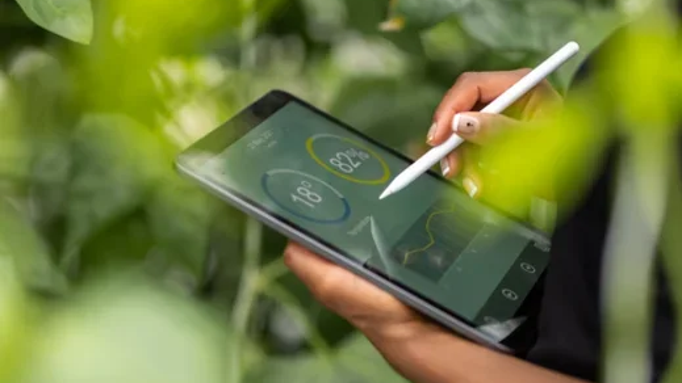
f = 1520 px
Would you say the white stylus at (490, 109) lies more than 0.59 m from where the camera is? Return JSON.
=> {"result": true}
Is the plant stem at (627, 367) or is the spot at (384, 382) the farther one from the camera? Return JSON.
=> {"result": "spot at (384, 382)"}
